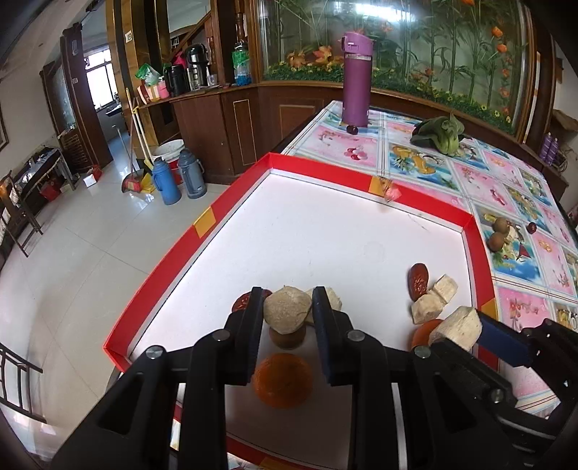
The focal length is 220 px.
how far apart point <264, 50> and the pale chunk at <287, 309>
Use m. Leave out the unit. 1.508
Depth estimate for the pale chunk at <287, 309>, please. Use m. Leave out the unit. 0.111
Does the camera see the brown fruit at <287, 338> at a greater distance than the orange at <283, 380>? (Y/N) Y
Which object, point <249, 81> or point <318, 290>, has more distance to the camera? point <249, 81>
How far away from the viewer does point <267, 419> sit? Use m. Leave out the unit. 0.101
